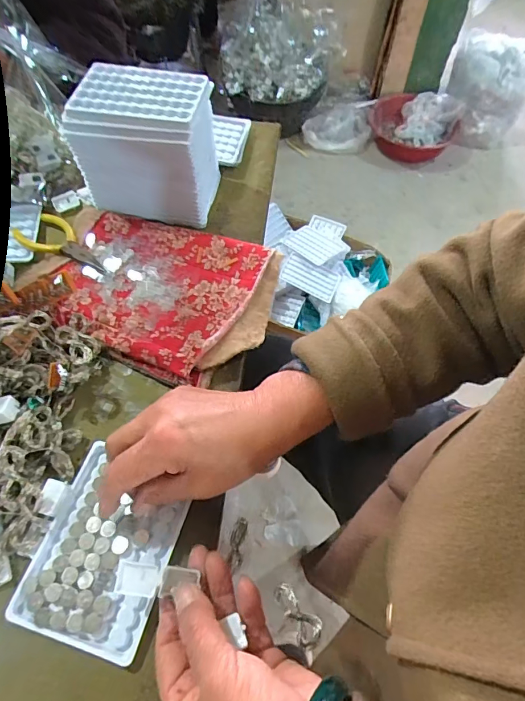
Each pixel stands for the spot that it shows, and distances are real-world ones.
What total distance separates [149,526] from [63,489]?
7.2 centimetres

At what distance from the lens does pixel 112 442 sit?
0.288m

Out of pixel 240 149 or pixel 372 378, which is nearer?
pixel 372 378

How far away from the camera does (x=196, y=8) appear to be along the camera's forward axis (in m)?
1.435

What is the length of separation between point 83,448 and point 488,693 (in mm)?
303

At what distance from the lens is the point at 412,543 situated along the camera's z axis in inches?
8.81

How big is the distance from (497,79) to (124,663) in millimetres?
1847

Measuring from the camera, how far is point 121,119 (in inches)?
15.13

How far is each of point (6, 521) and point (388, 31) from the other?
1.819 m

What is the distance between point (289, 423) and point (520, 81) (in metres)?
1.739

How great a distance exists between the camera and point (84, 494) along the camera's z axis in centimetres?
31.9

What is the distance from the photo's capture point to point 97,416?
0.359m

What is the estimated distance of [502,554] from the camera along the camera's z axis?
18.2 cm

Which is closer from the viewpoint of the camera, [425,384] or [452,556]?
[452,556]

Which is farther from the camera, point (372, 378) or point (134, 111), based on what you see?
point (134, 111)

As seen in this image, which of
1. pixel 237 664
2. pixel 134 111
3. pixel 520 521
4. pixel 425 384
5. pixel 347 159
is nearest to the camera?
pixel 520 521

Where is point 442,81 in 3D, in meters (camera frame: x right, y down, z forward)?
(0.710, -1.060, 1.636)

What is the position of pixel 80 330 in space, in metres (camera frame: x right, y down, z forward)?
(-0.167, -0.018, 0.381)

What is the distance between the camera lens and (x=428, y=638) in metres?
0.195

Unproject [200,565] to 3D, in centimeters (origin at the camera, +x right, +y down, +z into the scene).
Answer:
(-4.2, 14.4, 27.8)

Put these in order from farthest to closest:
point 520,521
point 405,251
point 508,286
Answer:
point 405,251 → point 508,286 → point 520,521

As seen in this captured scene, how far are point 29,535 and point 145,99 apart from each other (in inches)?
15.41

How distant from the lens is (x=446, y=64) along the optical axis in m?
1.612
